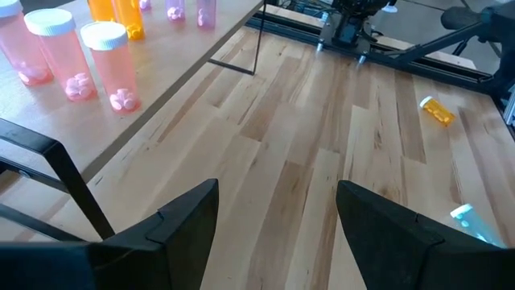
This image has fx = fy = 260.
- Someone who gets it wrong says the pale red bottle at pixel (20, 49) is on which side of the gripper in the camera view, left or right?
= right
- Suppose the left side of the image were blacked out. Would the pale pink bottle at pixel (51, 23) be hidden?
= yes
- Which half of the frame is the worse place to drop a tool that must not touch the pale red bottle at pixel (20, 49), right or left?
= left
